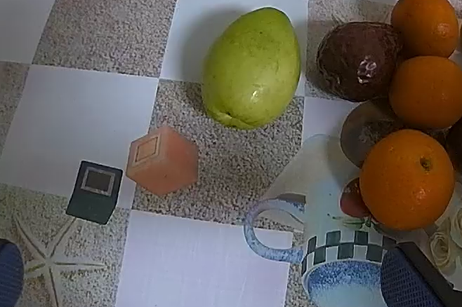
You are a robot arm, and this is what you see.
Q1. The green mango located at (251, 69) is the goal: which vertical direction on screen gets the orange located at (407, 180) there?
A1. up

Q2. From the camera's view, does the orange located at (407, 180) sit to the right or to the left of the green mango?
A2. right

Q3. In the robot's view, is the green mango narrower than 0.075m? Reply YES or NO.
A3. YES

